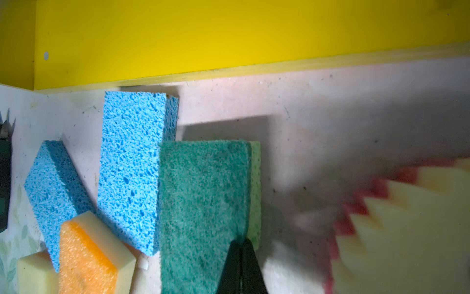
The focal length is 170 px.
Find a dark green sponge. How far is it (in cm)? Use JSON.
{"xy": [204, 169], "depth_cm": 9.0}
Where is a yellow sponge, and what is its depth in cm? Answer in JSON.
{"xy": [97, 260], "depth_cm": 12.7}
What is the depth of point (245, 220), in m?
0.082
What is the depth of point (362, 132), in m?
0.089
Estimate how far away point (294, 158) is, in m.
0.102
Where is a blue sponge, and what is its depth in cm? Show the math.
Location: (139, 115)
Endpoints: (127, 243), (142, 92)
Size in the image = sqrt((142 - 127)^2 + (243 - 92)^2) = 152 px
Real size: about 11.9 cm
Distance from the camera = focal length * real size / size in the image = 170 * 11.9 / 152 = 13.3 cm
